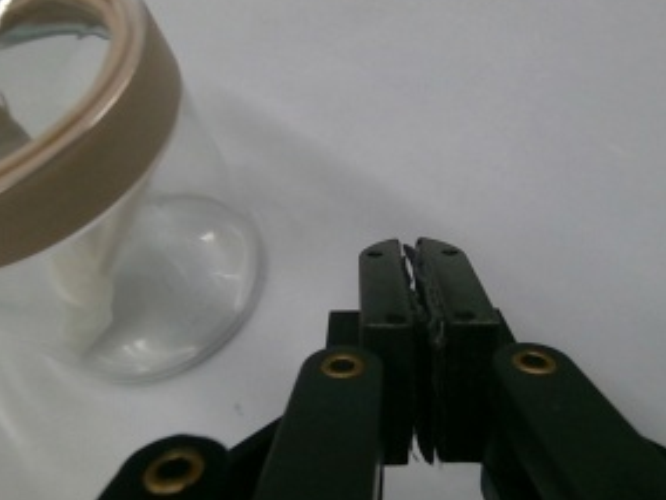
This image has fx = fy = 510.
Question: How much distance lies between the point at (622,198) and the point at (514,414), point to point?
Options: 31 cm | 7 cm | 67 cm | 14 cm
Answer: 14 cm

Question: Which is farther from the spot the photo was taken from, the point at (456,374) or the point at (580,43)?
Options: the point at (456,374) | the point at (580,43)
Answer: the point at (580,43)

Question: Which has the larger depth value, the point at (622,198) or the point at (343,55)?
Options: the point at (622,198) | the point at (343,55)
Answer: the point at (343,55)

